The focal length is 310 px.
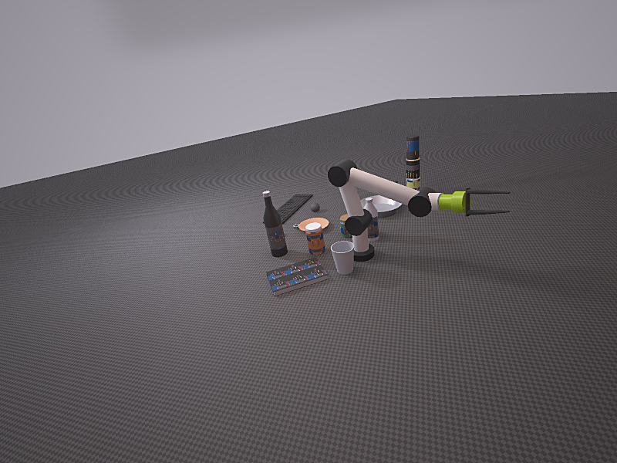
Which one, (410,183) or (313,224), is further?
(410,183)

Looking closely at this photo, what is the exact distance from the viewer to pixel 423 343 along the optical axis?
854 millimetres

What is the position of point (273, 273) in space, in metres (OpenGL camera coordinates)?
(-0.142, -0.171, -1.249)

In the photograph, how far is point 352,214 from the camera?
120.2 centimetres

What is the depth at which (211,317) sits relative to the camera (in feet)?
3.590

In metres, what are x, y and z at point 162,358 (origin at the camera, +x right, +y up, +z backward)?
(-0.453, -0.394, -0.955)

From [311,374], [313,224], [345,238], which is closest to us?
[311,374]

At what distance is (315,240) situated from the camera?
132.5 centimetres

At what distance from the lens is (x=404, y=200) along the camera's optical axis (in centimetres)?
111.0

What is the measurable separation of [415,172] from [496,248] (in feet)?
2.164

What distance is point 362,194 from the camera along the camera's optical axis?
6.371ft

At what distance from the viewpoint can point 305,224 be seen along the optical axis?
1649mm

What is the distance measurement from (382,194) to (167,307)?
92.3cm

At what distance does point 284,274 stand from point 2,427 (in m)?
0.901

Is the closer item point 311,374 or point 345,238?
point 311,374

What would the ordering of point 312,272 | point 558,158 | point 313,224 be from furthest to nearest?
point 558,158
point 313,224
point 312,272

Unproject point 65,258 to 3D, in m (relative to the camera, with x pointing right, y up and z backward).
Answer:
(-1.384, -0.156, -1.755)

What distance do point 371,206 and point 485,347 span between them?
2.306 feet

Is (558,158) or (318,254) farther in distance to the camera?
(558,158)

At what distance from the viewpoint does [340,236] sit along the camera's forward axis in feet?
4.891

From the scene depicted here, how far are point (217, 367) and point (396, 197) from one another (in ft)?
2.659

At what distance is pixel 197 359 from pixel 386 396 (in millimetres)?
553

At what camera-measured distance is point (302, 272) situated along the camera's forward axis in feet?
4.007
